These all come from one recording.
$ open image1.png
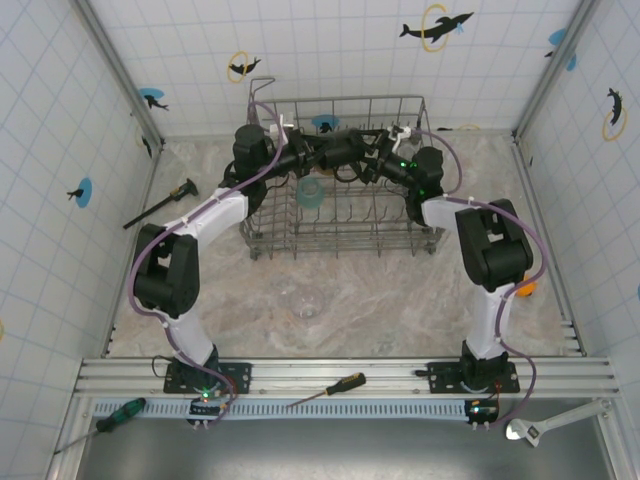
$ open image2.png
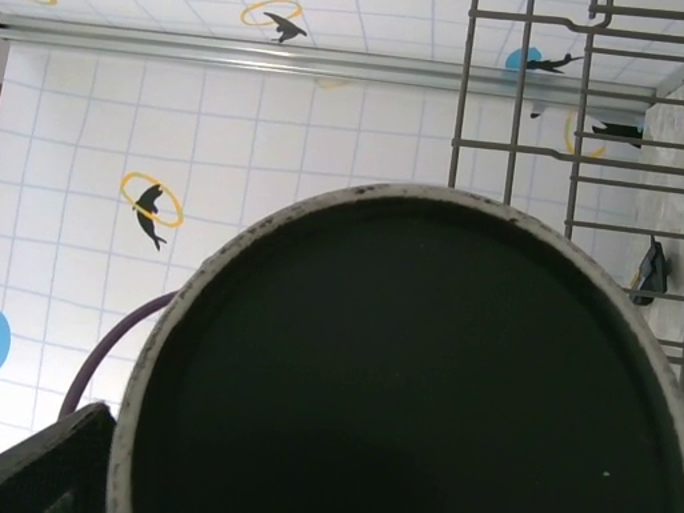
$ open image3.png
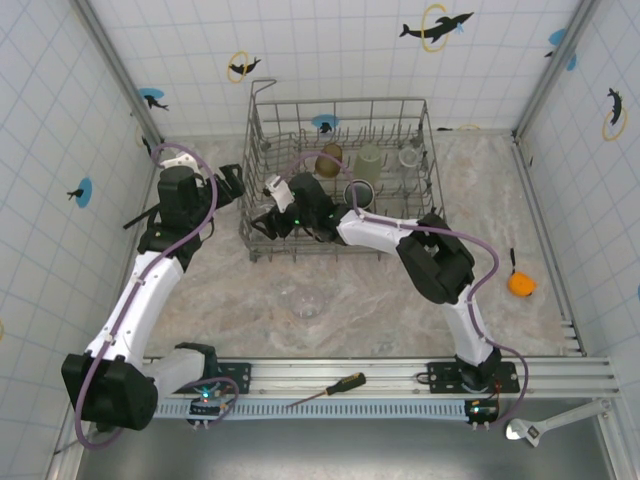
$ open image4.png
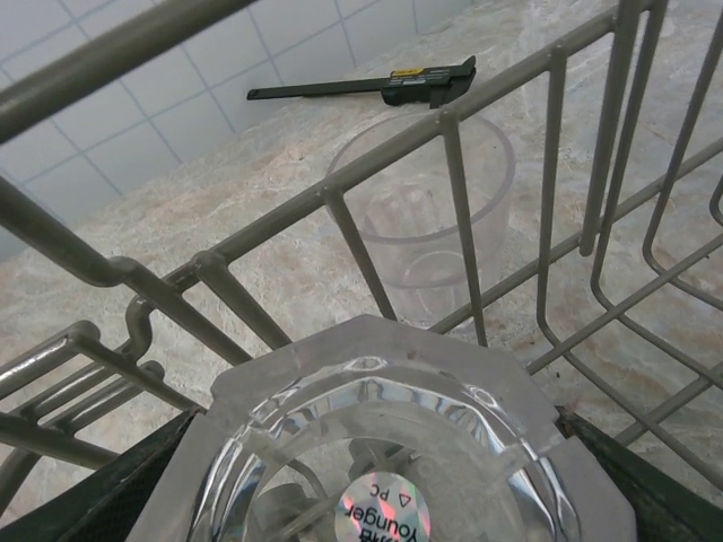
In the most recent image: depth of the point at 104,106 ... 40.8 cm.
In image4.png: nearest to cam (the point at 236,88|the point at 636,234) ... The point at 636,234.
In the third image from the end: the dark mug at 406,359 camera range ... 8.5 cm.
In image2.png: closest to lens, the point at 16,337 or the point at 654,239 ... The point at 654,239.
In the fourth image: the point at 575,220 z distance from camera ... 26.2 cm.
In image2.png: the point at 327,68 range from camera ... 72.8 cm.
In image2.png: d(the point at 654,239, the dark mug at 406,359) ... 54.1 cm.
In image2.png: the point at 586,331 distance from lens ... 8.2 cm.
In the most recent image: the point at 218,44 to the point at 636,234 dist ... 39.3 cm.
